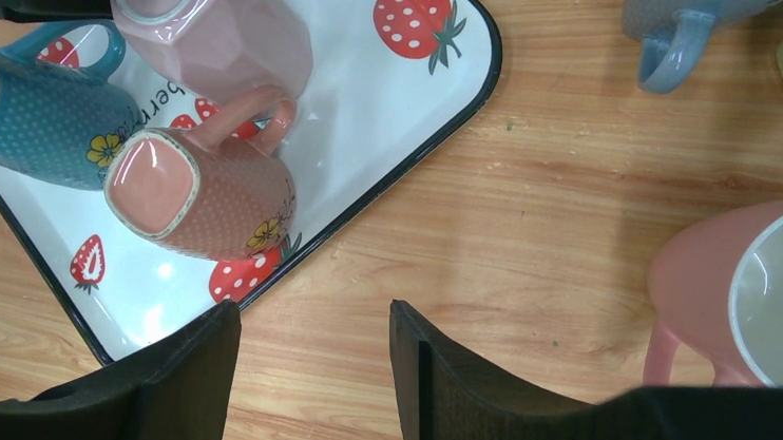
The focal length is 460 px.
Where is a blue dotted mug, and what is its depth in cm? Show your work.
Pixel: (25, 116)
Edge pixels: (16, 40), (50, 182)
Apparent span = √((50 − 16)² + (182 − 40)²) = 146 px
Real span ≈ 8.6 cm
Depth = focal length × real span / apparent span = 460 × 8.6 / 146 = 27.1 cm
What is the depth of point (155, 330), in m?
0.340
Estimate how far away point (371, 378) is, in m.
0.304
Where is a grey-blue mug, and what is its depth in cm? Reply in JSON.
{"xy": [674, 32], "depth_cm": 21.7}
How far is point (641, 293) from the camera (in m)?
0.263
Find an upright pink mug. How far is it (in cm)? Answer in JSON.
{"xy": [711, 285], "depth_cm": 17.9}
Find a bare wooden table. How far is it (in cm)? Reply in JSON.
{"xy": [542, 211], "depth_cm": 27.5}
